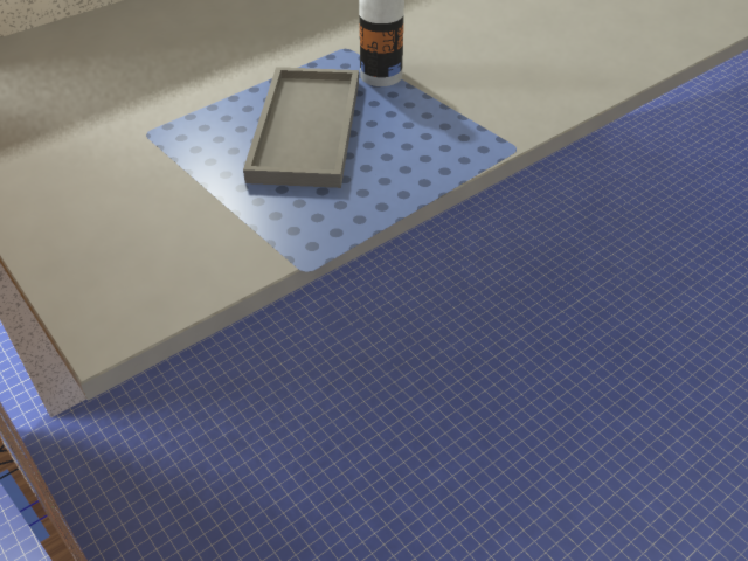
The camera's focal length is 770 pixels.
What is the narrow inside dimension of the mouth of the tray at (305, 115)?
about 0.11 m
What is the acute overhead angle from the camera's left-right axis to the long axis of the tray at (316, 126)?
about 86°
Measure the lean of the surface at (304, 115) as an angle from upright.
about 90°
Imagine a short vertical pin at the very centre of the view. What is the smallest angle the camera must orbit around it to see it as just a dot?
about 45°
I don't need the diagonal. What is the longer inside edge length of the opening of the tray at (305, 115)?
about 0.23 m
